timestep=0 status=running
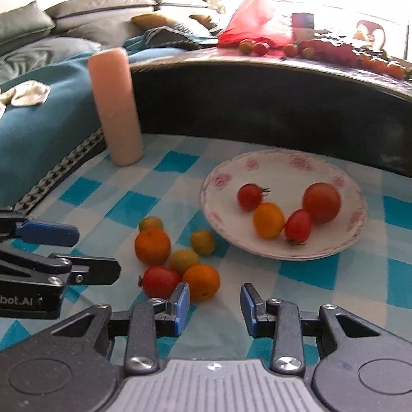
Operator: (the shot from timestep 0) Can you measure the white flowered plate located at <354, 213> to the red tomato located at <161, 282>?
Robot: Roughly 20.8 cm
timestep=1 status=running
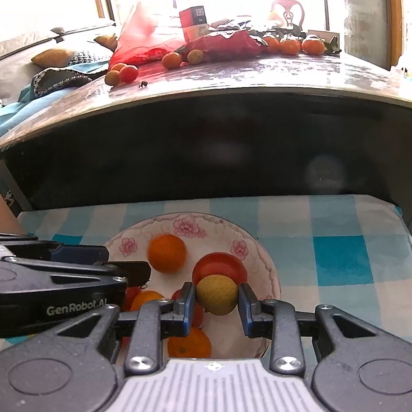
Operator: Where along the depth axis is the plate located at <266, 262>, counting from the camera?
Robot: Roughly 19.5 cm
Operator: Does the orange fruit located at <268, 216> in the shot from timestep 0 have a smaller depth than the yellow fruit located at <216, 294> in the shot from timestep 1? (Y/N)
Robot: N
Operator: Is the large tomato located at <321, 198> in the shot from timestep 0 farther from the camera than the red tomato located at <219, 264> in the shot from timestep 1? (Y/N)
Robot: Y
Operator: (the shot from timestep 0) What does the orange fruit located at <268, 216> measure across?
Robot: Roughly 3.1 cm
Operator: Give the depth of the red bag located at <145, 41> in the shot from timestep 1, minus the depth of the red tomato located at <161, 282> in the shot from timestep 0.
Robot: 29.6 cm
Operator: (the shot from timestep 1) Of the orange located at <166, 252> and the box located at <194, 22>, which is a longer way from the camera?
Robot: The box
